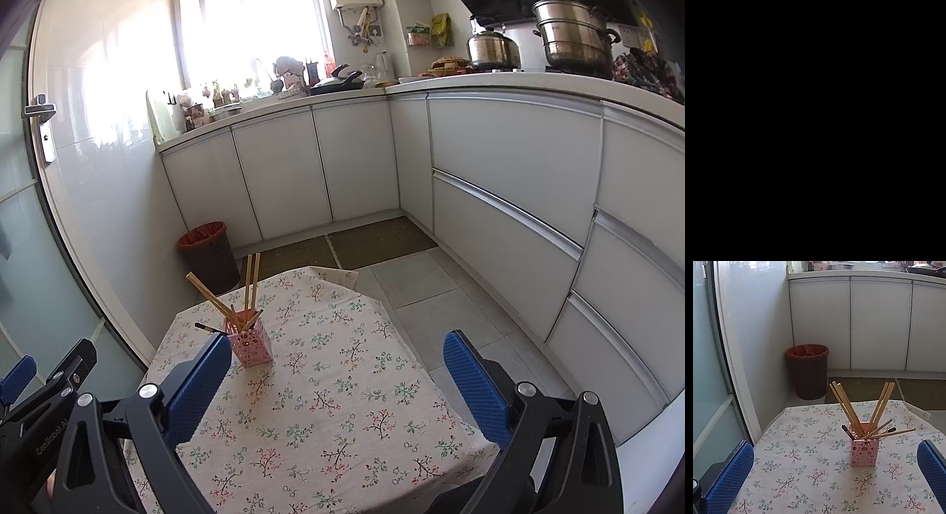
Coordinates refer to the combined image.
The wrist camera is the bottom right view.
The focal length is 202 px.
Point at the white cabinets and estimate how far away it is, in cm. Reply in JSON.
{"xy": [878, 324], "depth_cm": 127.4}
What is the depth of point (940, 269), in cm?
105.8
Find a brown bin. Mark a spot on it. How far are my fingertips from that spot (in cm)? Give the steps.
Where the fingertips would meet: at (836, 439), depth ≈ 13.1 cm
Brown bin: at (808, 372), depth ≈ 118.7 cm
Forward = object depth - fingertip depth = 118.7 - 13.1 = 105.6 cm
Right of the fingertips ≈ -16.8 cm
Down from the fingertips ≈ -12.1 cm
Total distance = √(forward² + right² + down²) = √(105.6² + (-16.8)² + (-12.1)²) = 107.6 cm
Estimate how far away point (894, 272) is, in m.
1.088
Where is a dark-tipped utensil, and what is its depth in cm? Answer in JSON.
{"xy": [847, 431], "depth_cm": 49.5}
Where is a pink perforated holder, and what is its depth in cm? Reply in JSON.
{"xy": [863, 451], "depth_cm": 49.3}
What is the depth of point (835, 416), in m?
0.702
